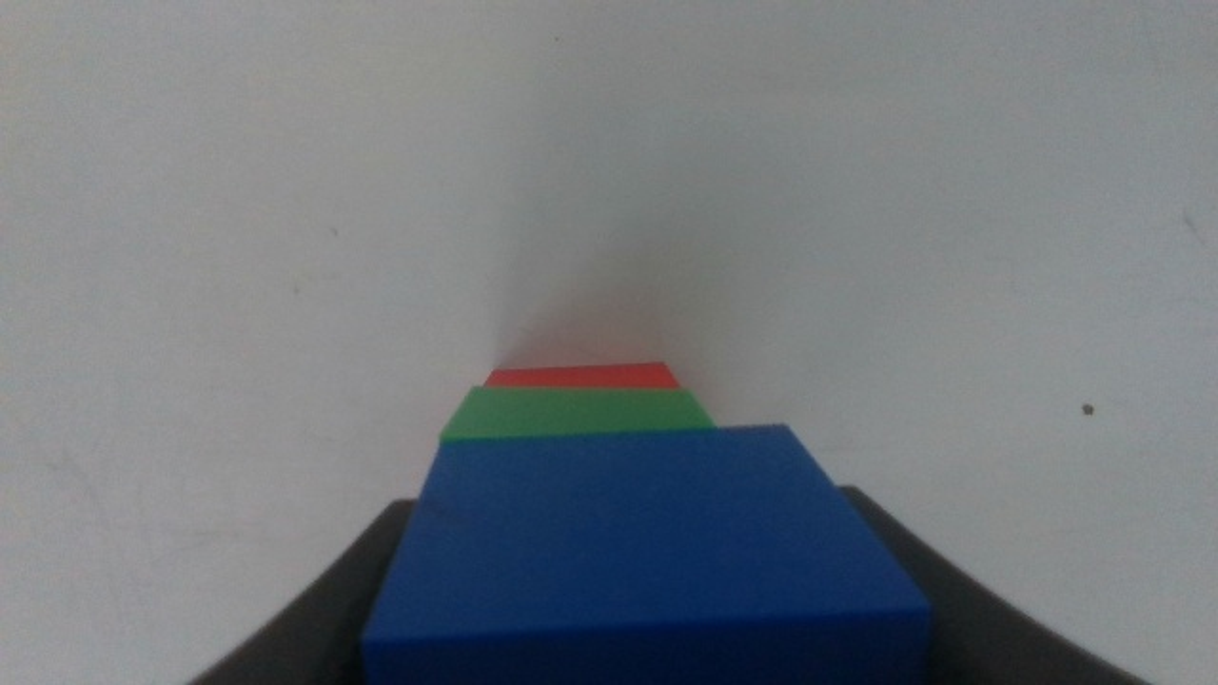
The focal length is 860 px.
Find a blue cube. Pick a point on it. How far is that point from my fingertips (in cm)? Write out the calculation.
Where the fingertips would meet: pixel (637, 567), depth ≈ 11.9 cm
Blue cube: pixel (636, 558), depth ≈ 11.9 cm
Ahead = object depth − fingertip depth = 11.9 − 11.9 = 0.0 cm
Right of the fingertips ≈ 0.0 cm
Down from the fingertips ≈ -0.1 cm
Total distance = √(ahead² + right² + down²) = √(0.0² + 0.0² + (-0.1)²) = 0.1 cm
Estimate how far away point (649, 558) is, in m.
0.12
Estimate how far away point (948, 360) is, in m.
0.26
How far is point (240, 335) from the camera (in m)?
0.24
